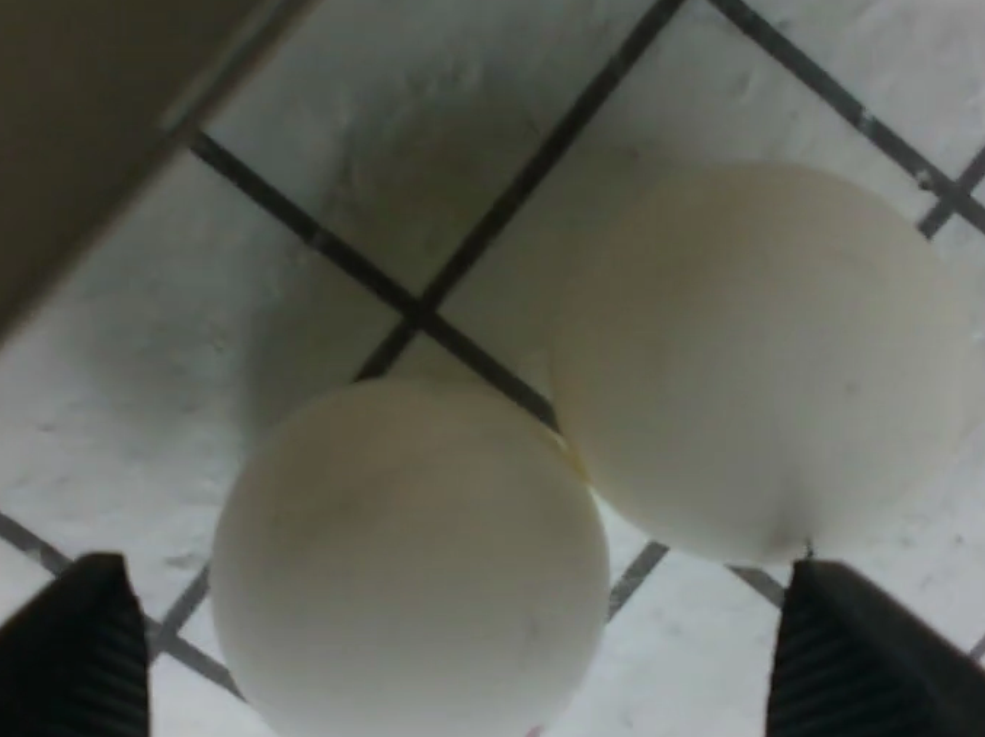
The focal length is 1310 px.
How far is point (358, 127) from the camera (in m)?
0.147
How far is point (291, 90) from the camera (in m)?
0.145
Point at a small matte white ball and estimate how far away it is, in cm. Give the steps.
Position in the image: (763, 336)
Edge pixels: (610, 502), (908, 222)
Span in the image = √((908 − 610)² + (502 − 222)²) = 409 px
Real span ≈ 4.1 cm
Distance = focal length × real span / span in the image = 1310 × 4.1 / 409 = 13.1 cm
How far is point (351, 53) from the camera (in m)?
0.145
